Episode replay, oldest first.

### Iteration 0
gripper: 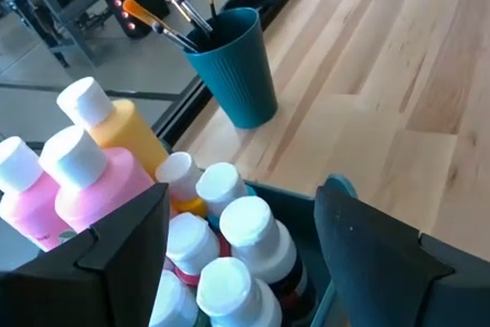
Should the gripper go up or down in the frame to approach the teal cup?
up

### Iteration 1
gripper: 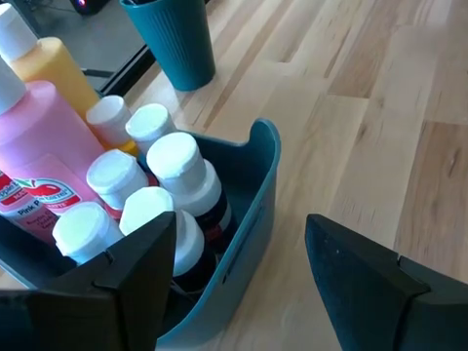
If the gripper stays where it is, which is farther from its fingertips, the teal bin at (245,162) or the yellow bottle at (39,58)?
yellow bottle
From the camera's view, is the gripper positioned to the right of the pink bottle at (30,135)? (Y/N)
Y.
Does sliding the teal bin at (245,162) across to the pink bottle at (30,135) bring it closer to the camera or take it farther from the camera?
closer
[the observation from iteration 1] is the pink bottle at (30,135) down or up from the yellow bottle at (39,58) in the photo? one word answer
down
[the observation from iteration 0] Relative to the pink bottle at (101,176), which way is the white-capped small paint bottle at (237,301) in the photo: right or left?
right
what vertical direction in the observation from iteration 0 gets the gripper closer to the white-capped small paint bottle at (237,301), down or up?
down
